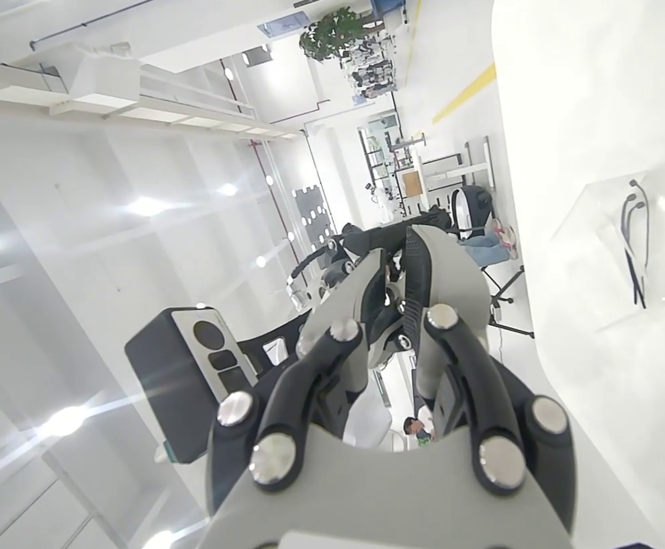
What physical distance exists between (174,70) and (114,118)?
1147 millimetres

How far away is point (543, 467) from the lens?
0.189ft

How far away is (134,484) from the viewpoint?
4264 mm

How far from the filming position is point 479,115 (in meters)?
2.331

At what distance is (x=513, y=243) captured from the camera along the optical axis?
231.7 cm

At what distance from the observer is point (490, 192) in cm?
252.1

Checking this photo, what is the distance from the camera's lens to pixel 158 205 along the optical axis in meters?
4.928

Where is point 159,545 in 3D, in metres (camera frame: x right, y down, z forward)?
(-1.862, 3.032, 4.165)

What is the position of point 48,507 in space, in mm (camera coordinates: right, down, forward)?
(-2694, 2244, 3763)

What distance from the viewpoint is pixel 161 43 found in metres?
4.424

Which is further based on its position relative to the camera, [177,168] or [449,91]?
[177,168]

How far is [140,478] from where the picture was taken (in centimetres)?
428.9

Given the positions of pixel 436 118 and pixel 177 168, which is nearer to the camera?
pixel 436 118

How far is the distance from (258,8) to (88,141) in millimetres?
2896

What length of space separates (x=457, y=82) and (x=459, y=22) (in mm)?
532

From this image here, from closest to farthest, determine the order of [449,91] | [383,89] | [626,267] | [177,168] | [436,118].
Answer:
1. [626,267]
2. [449,91]
3. [436,118]
4. [177,168]
5. [383,89]

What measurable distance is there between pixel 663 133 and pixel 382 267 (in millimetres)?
213

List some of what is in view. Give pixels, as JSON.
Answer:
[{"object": "clear tray", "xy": [580, 211]}]
